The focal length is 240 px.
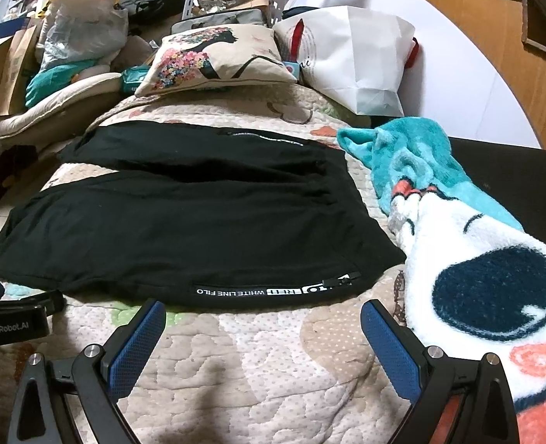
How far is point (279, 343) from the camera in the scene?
0.160 m

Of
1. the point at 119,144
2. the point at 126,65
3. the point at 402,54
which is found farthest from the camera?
the point at 126,65

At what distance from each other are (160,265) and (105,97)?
2.010 feet

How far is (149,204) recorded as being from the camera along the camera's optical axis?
0.247 meters

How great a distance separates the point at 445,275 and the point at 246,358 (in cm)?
16.7

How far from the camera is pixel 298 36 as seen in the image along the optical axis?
1.822 feet

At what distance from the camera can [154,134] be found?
0.362 metres

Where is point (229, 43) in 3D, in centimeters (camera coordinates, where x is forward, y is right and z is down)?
(47.0, -10.3, -45.1)

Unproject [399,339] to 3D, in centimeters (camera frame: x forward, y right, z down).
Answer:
(7.3, 4.9, 4.4)

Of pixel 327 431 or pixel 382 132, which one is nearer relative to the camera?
pixel 327 431

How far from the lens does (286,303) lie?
0.192 metres

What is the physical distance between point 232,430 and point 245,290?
0.374 feet

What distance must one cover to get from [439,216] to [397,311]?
0.115 metres

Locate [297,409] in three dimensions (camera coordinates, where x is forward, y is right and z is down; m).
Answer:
(0.113, 0.016, 0.115)

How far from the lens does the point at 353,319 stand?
0.181 metres

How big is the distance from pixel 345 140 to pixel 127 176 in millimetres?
409

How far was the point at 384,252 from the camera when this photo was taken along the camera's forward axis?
24.0 cm

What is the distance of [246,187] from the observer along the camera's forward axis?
0.304m

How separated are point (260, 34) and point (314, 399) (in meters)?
0.804

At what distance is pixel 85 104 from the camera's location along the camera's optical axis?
17.41 inches

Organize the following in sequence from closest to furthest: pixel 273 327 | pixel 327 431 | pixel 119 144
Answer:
pixel 327 431 → pixel 273 327 → pixel 119 144

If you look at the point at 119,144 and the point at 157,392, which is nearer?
the point at 157,392

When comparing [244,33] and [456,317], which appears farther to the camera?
[244,33]
